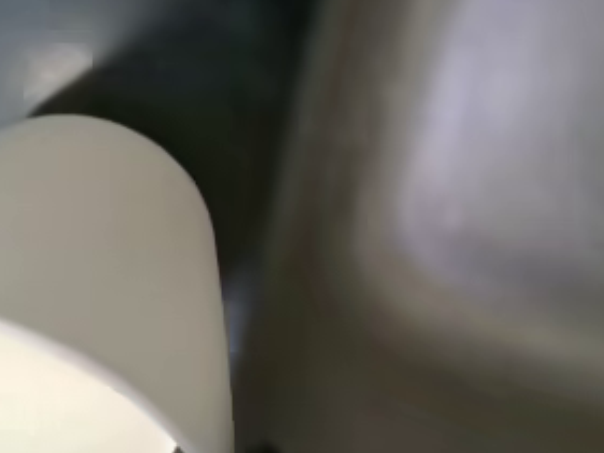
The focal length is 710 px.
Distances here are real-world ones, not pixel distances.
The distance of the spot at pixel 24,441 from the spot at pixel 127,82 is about 7.1 centimeters.
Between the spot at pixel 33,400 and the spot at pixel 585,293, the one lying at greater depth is the spot at pixel 585,293.
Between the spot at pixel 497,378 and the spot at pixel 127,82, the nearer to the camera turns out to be the spot at pixel 127,82.
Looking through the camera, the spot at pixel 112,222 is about 9.8 centimeters away.
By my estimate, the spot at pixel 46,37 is 13.7 centimeters from the camera.
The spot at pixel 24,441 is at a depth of 11.7 centimeters.
